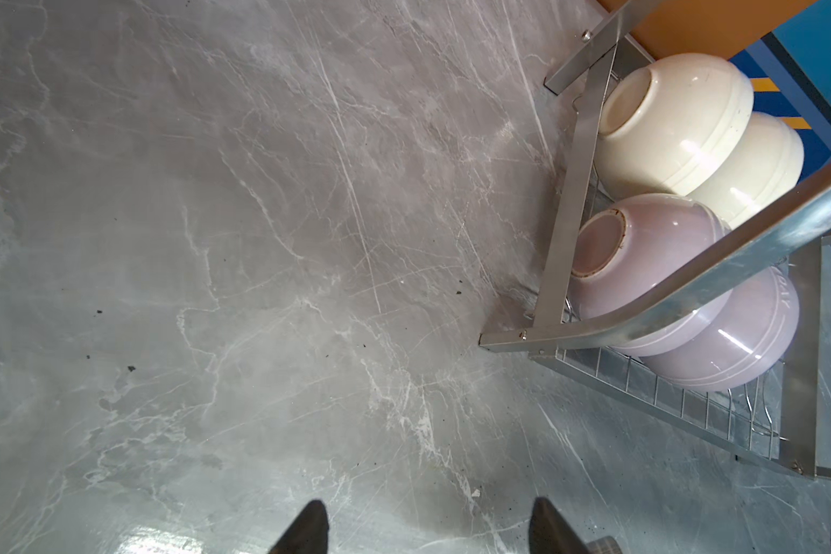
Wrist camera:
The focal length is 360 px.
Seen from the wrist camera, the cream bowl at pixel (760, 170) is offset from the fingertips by 24.8 cm right.
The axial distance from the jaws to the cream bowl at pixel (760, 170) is 22.6 cm.
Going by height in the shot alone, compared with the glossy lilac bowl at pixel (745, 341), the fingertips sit lower.
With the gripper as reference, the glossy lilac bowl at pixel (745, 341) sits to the right.
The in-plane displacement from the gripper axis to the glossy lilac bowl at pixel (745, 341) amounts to 21.3 cm right and 3.8 cm down.
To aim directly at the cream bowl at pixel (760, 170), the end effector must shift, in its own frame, up.
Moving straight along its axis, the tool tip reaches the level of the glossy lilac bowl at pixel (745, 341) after 14.9 cm.
